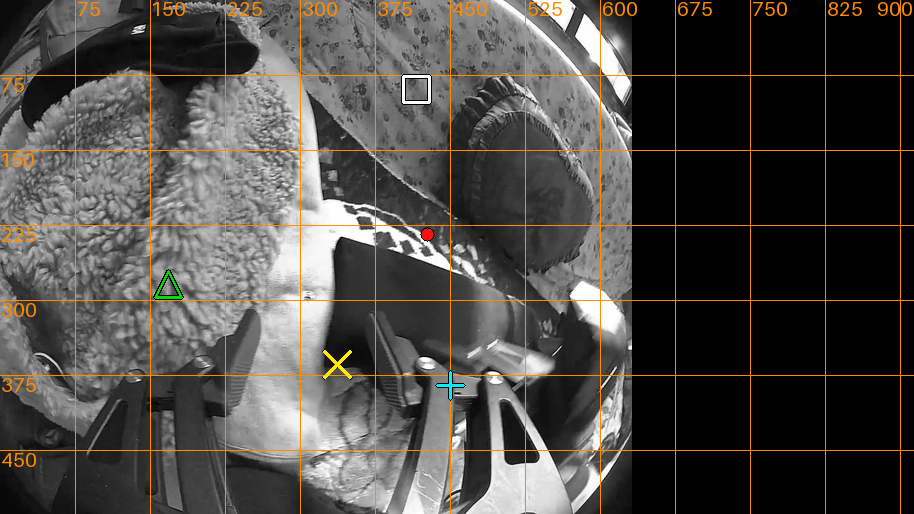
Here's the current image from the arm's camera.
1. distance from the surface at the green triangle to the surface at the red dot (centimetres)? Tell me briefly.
About 30.3 cm apart.
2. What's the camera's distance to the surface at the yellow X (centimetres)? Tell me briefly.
Somewhere near 17.9 cm.
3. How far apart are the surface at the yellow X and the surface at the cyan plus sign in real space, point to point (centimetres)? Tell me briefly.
Straight line: 12.7 cm.
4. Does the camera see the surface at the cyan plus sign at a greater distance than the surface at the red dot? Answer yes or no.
no
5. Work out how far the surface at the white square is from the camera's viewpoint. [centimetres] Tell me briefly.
About 34.9 cm from the camera.
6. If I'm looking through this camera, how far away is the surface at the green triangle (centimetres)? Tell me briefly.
Approximately 9.9 cm.
